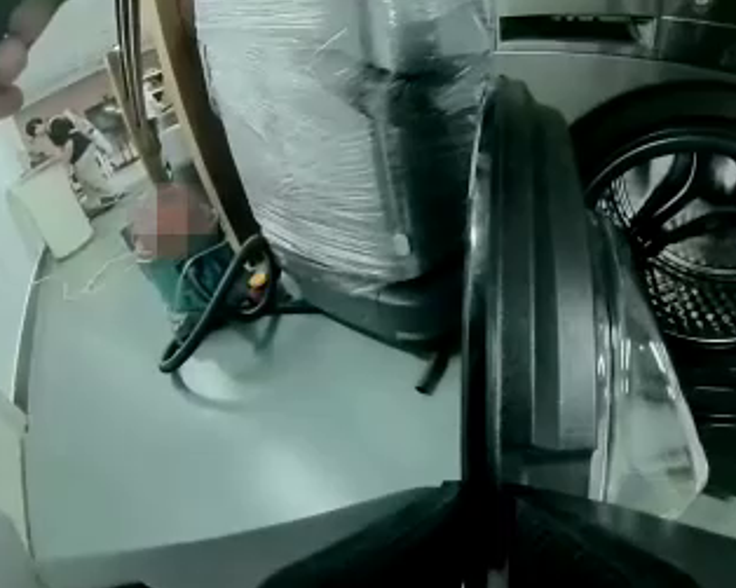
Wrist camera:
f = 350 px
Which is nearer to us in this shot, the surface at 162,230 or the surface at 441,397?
The surface at 441,397
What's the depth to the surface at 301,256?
About 105.0 centimeters
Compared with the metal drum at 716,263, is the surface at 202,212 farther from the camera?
Yes
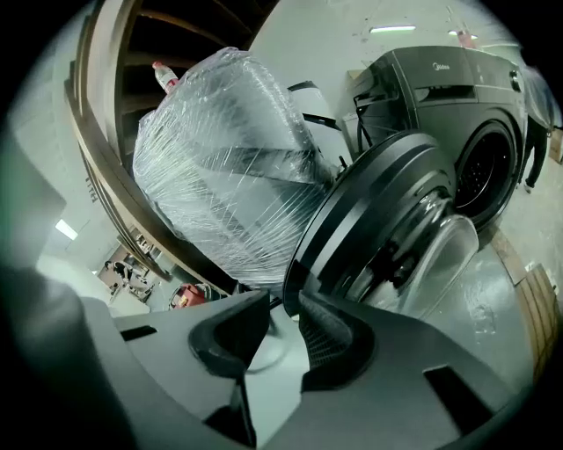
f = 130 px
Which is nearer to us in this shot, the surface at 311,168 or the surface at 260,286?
The surface at 311,168
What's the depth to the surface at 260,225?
About 39.8 centimeters
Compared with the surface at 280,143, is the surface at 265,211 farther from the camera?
Yes
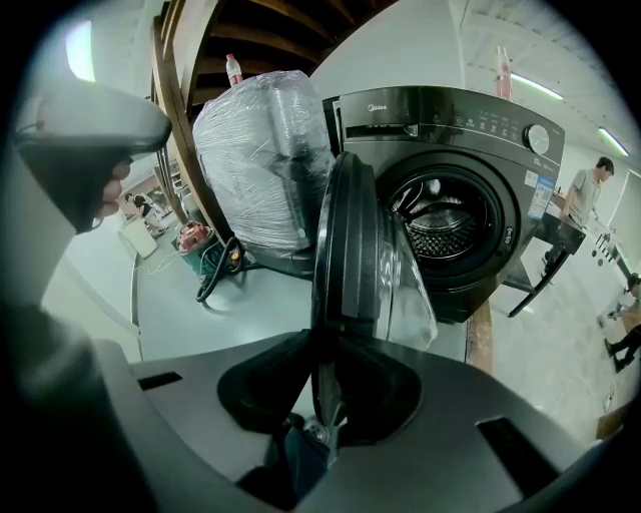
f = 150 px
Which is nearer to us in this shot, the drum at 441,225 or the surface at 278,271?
The drum at 441,225
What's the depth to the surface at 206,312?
About 89.6 centimeters
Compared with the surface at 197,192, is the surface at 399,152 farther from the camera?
No
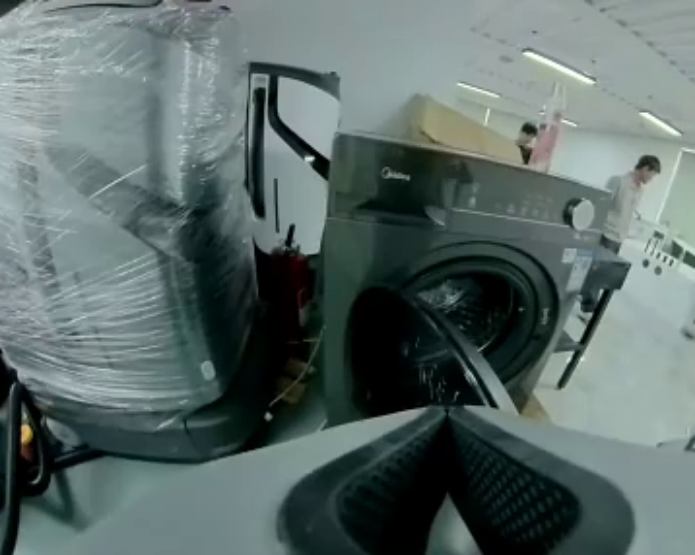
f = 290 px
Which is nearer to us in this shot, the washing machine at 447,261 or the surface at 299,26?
The washing machine at 447,261
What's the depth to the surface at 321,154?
About 127.8 centimeters
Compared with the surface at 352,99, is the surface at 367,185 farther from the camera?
No
